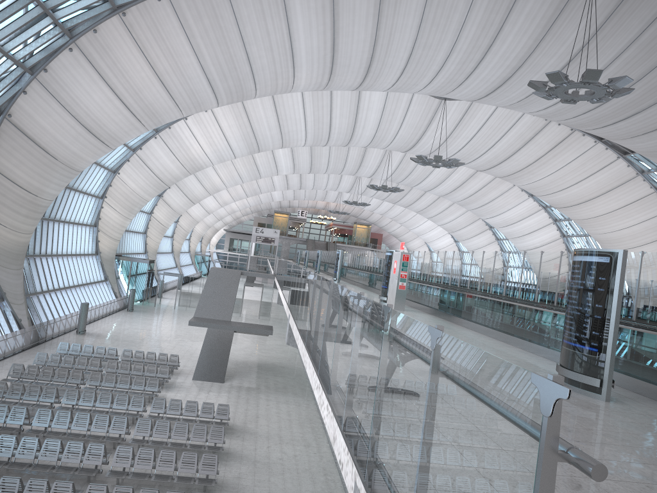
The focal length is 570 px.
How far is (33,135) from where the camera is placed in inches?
1025

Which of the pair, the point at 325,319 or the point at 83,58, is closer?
the point at 325,319

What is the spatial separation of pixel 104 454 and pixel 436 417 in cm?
1462

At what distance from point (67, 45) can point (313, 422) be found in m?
18.2

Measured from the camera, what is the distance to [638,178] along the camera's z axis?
4556 cm

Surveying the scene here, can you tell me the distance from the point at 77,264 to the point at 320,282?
1478 inches

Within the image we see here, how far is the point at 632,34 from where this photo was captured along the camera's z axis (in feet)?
86.1

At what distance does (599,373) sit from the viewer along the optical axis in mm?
7073

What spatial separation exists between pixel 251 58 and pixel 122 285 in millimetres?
30238

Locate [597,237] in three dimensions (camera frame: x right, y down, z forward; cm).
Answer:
(2531, -87, 5350)

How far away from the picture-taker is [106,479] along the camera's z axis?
1444cm

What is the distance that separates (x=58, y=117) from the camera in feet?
85.5

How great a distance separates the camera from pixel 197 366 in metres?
27.0

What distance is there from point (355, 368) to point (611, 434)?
2894 mm

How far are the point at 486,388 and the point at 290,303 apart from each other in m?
11.4

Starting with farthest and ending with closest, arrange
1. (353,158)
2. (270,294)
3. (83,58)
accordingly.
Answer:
(353,158) > (270,294) > (83,58)

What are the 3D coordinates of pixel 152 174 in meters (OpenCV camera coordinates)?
(-13.97, -5.73, 45.14)

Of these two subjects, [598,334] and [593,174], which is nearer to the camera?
[598,334]

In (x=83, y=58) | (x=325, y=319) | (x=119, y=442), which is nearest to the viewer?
(x=325, y=319)

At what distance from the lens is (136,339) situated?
3397cm

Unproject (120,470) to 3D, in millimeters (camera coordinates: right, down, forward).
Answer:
(-5509, 5933, 15055)

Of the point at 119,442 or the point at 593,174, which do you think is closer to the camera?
the point at 119,442

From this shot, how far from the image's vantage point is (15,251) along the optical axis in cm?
2882
